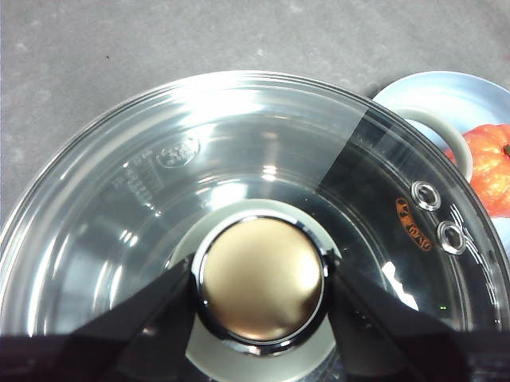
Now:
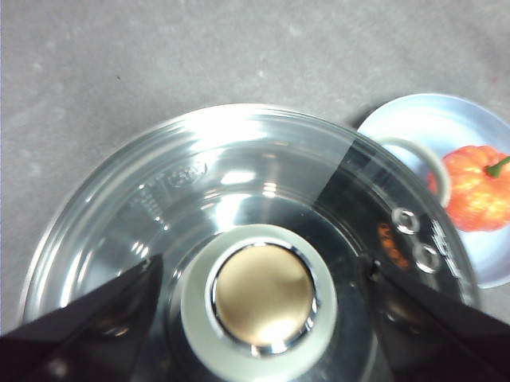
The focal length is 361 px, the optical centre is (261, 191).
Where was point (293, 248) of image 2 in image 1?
[299, 223]
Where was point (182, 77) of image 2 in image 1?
[175, 56]
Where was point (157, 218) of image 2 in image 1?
[146, 203]
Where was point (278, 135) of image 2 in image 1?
[278, 107]
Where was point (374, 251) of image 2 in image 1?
[386, 236]
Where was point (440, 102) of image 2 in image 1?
[452, 80]
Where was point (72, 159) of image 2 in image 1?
[58, 143]
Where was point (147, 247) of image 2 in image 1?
[136, 236]
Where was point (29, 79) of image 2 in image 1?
[12, 60]
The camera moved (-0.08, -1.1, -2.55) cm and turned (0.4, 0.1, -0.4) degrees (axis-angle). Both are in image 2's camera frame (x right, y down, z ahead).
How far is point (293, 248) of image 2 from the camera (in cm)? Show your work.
In image 1: (299, 223)
Lens distortion: small
With the camera's turn undone = (299, 223) rotated by (-0.4, -0.1, 0.4) degrees = (298, 226)
Disparity in y = 226 - 248 = -22 px
Pixels from centre = 226 - 191 = 35 px
Depth = (focal length * move down - pixels from centre * move ahead) / disparity = (361 * (-1.1) - 35 * (-2.55)) / (-22) = (-397.1 - (-89.25)) / (-22) = -307.85 / (-22) = 14.0 cm
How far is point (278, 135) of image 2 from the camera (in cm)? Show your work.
In image 1: (278, 107)
Lens distortion: small
With the camera's turn undone = (278, 107) rotated by (-0.4, -0.1, 0.4) degrees = (278, 110)
Disparity in y = 110 - 135 = -25 px
Pixels from centre = 110 - 191 = -81 px
Depth = (focal length * move down - pixels from centre * move ahead) / disparity = (361 * (-1.1) - (-81) * (-2.55)) / (-25) = (-397.1 - 206.55) / (-25) = -603.65 / (-25) = 24.1 cm
